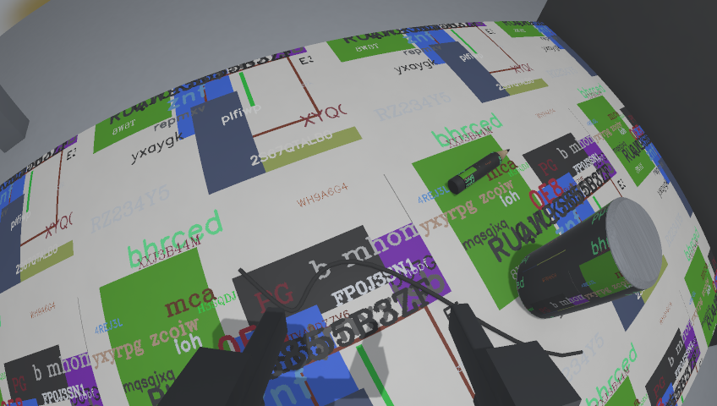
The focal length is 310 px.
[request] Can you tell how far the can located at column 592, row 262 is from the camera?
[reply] It's roughly 15.9 cm from the lens.
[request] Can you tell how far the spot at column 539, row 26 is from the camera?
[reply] It's roughly 49.4 cm from the lens.
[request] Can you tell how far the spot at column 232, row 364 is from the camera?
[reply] It's roughly 7.5 cm from the lens.
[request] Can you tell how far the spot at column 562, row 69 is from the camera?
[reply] It's roughly 42.7 cm from the lens.
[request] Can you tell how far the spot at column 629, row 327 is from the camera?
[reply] It's roughly 23.6 cm from the lens.
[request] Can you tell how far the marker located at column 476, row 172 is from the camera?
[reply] It's roughly 28.2 cm from the lens.
